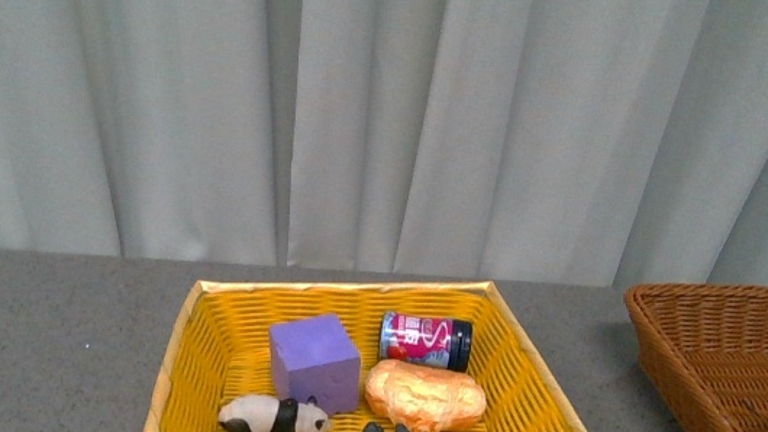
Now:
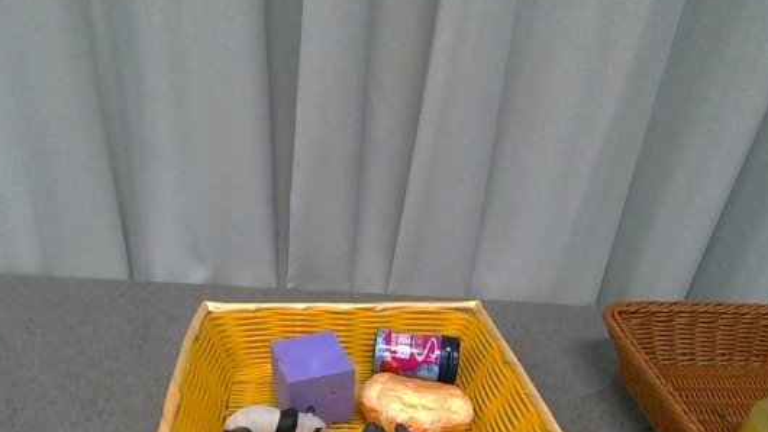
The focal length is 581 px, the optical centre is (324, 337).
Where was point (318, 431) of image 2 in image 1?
[319, 423]
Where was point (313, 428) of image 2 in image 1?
[314, 420]
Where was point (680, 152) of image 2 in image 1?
[710, 123]
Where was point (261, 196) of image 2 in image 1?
[260, 168]
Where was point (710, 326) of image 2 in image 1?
[738, 311]
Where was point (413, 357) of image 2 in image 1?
[422, 342]
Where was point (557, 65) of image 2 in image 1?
[582, 26]
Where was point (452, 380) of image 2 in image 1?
[463, 368]
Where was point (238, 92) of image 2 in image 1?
[235, 53]
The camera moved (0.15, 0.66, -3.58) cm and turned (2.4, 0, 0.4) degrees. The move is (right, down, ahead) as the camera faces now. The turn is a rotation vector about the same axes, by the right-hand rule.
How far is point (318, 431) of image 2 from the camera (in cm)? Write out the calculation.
In image 1: (319, 423)
Lens distortion: small
Without the rotation = (319, 423) rotated by (-2.4, 0, -0.4) degrees = (320, 448)
Shift in y = 448 − 431 = 17 px
Pixels from centre = 448 − 337 = 111 px
Depth = (focal length × move down − pixels from centre × move ahead) / shift = (581 × 0.66 − 111 × (-3.58)) / 17 = (383.46 − (-397.38)) / 17 = 780.84 / 17 = 45.9 cm
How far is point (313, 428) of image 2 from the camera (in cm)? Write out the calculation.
In image 1: (314, 420)
Lens distortion: small
Without the rotation = (314, 420) rotated by (-2.4, 0, -0.4) degrees = (315, 445)
Shift in y = 445 − 428 = 17 px
Pixels from centre = 445 − 337 = 108 px
Depth = (focal length × move down − pixels from centre × move ahead) / shift = (581 × 0.66 − 108 × (-3.58)) / 17 = (383.46 − (-386.64)) / 17 = 770.1 / 17 = 45.3 cm
